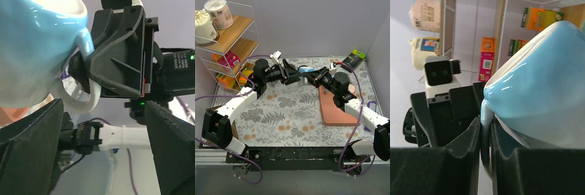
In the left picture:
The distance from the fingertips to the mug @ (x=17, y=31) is 7.5 cm.
